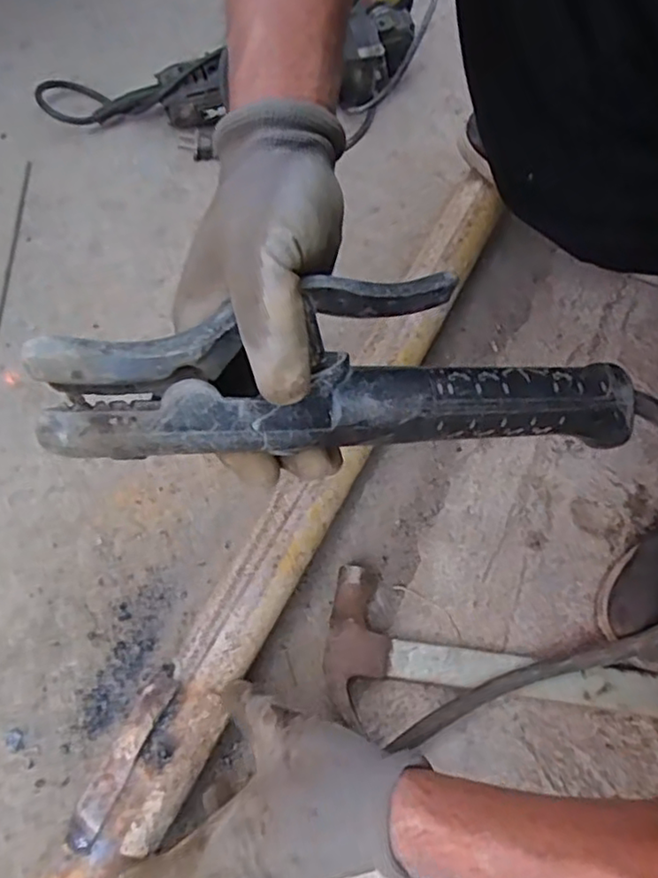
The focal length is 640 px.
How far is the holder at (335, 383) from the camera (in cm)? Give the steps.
Endpoints: (38, 379), (613, 364)
True size ≈ 26.1 cm
Size in pixels = √((613 − 38)² + (379 − 364)²) = 575 px
Depth = focal length × true size ÷ size in pixels = 640 × 26.1 ÷ 575 = 29.1 cm
